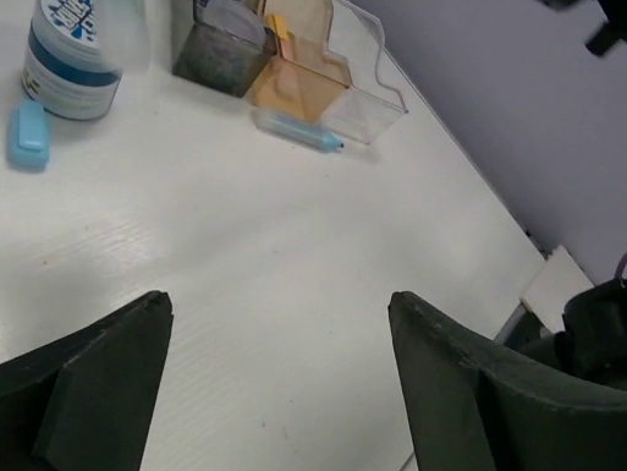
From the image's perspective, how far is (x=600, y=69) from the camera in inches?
24.31

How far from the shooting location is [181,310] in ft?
1.059

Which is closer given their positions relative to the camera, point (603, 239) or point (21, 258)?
point (21, 258)

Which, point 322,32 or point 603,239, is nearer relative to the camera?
point 322,32

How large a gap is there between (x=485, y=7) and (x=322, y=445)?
0.619 meters

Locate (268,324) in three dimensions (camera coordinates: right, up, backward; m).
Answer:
(-0.034, -0.067, -0.357)

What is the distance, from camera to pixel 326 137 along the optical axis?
1.641 feet

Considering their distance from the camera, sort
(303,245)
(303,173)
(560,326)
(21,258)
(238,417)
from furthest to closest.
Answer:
1. (560,326)
2. (303,173)
3. (303,245)
4. (238,417)
5. (21,258)

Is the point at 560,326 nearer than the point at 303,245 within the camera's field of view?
No

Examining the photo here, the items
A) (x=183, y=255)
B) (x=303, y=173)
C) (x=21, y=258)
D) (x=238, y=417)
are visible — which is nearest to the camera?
(x=21, y=258)

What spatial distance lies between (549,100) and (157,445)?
0.646 m

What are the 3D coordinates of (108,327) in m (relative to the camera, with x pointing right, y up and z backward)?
(-0.047, -0.021, -0.108)

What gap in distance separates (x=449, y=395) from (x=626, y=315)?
368mm

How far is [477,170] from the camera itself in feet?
2.309

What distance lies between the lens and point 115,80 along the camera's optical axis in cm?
33.5

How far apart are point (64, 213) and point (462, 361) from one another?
294 millimetres

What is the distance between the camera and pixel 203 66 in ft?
1.420

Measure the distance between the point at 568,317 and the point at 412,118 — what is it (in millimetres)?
341

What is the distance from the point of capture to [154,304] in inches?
5.20

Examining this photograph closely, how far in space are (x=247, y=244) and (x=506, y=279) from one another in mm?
356

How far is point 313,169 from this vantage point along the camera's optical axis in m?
0.481

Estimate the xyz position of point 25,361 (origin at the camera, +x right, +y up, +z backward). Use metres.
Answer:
(-0.055, -0.024, -0.087)

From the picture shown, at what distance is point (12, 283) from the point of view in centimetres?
26.9
